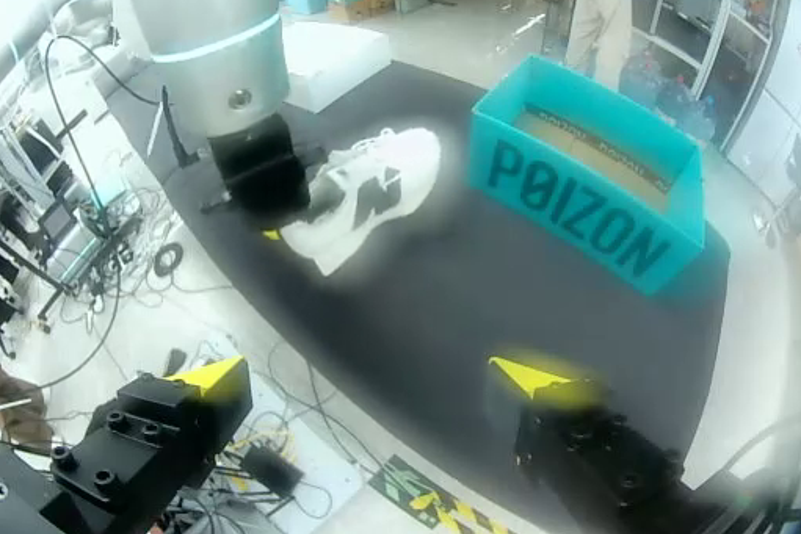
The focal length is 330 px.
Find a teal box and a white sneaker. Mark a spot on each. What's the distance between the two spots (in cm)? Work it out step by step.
Teal box: at (638, 240), depth ≈ 36.1 cm
White sneaker: at (384, 176), depth ≈ 44.3 cm
Difference in the image plane ≈ 37.5 cm
Depth difference = 44.3 - 36.1 = 8.2 cm
Distance = sqrt(difference in the image plane^2 + depth difference^2) = sqrt(37.5^2 + 8.2^2) = 38.4 cm
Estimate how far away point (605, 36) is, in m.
1.613
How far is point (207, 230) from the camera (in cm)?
59.0
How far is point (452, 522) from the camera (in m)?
0.804
